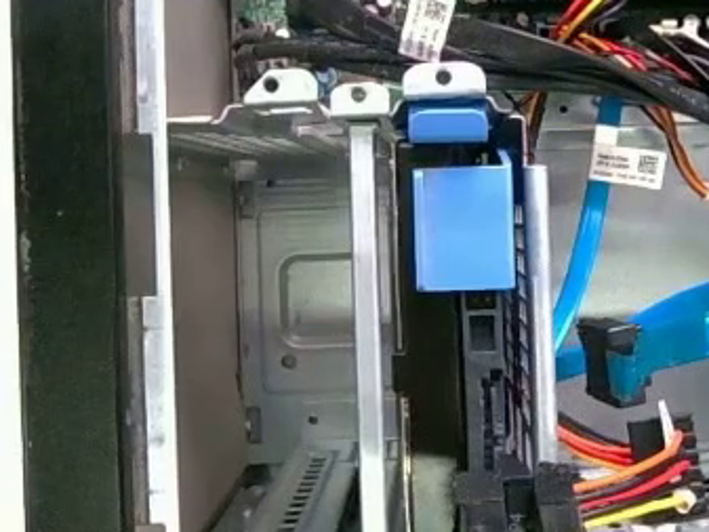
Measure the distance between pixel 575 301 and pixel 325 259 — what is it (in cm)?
10.8

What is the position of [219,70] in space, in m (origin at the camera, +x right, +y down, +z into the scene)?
(-0.046, -0.068, 0.294)

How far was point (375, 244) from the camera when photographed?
7.03 inches

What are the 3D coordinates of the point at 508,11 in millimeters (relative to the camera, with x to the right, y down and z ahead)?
(57, -95, 302)

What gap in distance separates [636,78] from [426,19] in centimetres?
6.6

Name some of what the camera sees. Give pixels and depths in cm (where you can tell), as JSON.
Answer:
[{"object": "blue flat disk wire", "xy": [693, 316]}, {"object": "cage walls", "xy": [304, 299], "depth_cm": 33.4}]

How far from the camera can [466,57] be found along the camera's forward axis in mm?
239

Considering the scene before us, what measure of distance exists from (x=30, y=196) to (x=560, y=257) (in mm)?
214

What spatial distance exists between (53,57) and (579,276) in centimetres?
17.0

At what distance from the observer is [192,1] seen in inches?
10.48

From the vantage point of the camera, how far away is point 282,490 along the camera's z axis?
286 mm

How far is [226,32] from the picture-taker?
0.999 feet

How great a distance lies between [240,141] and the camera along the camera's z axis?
24.6 centimetres

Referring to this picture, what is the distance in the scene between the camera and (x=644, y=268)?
0.324 meters

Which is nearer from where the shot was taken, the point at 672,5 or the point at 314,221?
the point at 672,5

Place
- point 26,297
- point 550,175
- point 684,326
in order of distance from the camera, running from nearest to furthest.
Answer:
1. point 26,297
2. point 684,326
3. point 550,175

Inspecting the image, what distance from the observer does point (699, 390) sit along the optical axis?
12.82 inches

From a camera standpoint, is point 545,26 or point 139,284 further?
point 545,26
